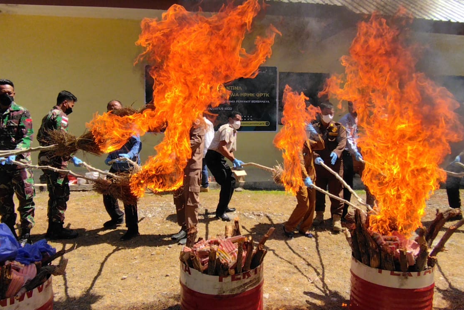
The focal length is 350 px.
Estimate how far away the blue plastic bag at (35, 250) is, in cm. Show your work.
Edges: (14, 259), (54, 247)
Physical size ≈ 35.8 cm
Apparent size = √((54 - 14)² + (259 - 247)²) = 42 px
Distance from the camera = focal length · physical size / apparent size = 350 · 35.8 / 42 = 298.3 cm
